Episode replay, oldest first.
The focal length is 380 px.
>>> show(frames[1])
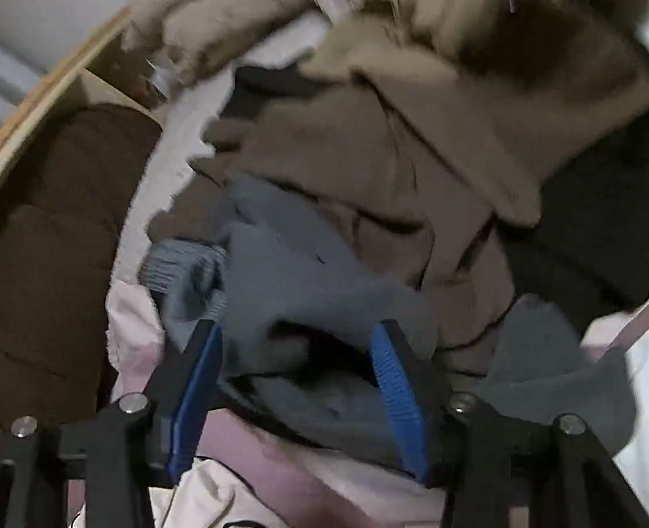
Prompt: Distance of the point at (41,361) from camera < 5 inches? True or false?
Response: False

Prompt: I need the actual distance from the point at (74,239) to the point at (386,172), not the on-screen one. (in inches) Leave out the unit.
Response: 14.6

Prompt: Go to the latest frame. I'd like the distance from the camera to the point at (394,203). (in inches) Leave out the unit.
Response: 7.7

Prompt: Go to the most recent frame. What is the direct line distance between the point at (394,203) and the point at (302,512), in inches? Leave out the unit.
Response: 6.5

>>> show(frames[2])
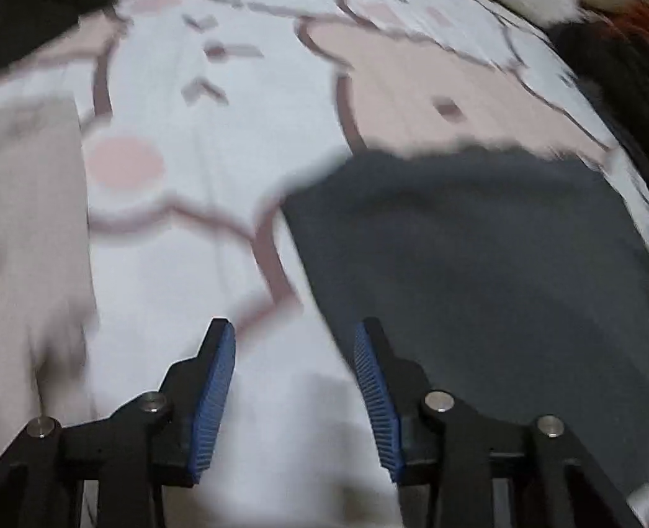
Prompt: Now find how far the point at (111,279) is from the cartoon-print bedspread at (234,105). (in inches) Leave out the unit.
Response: 5.3

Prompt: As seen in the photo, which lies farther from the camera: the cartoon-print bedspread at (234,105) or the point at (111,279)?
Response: cartoon-print bedspread at (234,105)

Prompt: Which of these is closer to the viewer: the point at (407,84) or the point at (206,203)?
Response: point at (206,203)

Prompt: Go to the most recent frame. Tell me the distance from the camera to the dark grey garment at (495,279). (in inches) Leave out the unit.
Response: 7.9

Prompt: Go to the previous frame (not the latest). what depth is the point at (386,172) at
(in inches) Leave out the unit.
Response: 7.9

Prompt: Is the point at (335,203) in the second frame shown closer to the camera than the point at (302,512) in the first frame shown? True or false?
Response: False

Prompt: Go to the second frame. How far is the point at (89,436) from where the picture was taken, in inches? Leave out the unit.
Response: 2.6

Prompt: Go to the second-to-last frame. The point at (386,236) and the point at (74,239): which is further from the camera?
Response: point at (74,239)

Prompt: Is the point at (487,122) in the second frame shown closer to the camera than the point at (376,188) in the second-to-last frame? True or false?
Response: False

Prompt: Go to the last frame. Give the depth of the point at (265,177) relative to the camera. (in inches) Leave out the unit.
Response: 8.0

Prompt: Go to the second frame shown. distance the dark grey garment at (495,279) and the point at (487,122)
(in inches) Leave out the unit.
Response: 6.5

